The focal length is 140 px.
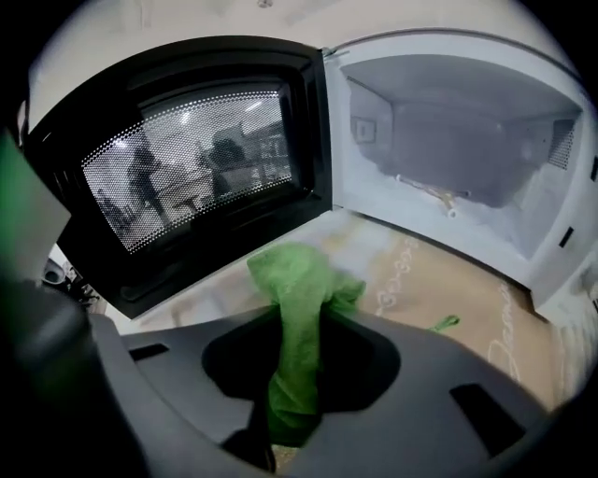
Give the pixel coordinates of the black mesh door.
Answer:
[202,164]

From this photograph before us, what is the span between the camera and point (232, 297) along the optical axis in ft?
0.472

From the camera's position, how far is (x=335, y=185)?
20.8cm

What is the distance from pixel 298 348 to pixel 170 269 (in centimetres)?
15.4

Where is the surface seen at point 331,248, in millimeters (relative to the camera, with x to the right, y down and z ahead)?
(41, 16, 187)

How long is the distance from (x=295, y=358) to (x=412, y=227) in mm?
203

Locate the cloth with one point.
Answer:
[300,279]

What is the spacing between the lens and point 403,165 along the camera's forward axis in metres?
0.255

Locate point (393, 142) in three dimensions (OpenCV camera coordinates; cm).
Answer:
(21.5, -21.8, 25.5)

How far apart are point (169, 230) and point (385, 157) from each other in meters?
0.412

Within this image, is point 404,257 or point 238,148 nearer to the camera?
point 238,148

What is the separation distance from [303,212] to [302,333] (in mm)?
151

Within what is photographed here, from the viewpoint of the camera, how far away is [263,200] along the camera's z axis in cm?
16.8

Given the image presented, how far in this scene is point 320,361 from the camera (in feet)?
0.290

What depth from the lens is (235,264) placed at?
0.600 ft

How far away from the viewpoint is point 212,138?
0.354ft

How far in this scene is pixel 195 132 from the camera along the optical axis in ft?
0.314

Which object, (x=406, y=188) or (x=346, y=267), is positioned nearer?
(x=346, y=267)

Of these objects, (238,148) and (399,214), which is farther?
(399,214)
